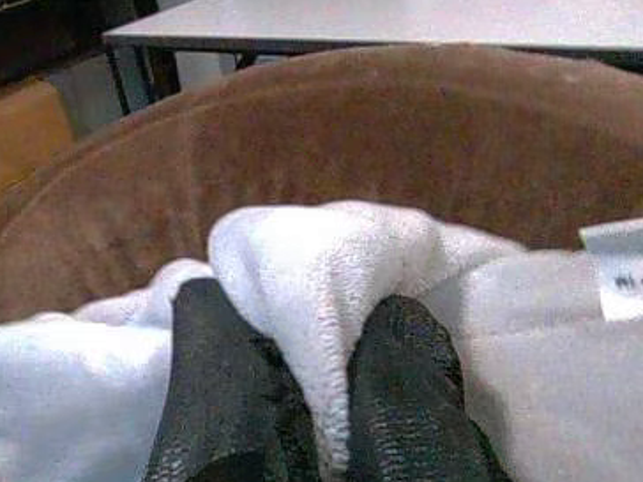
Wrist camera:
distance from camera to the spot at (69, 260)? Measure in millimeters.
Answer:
Roughly 697 millimeters from the viewpoint.
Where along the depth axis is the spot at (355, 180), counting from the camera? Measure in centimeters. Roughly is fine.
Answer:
About 63 centimeters.
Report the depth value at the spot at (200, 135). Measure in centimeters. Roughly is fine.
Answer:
71 centimeters, roughly.
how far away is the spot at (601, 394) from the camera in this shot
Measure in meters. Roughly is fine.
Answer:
The camera is 0.10 meters from the spot at (601, 394).
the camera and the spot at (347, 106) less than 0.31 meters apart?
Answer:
no
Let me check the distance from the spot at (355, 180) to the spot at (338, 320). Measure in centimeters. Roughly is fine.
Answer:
About 56 centimeters apart.
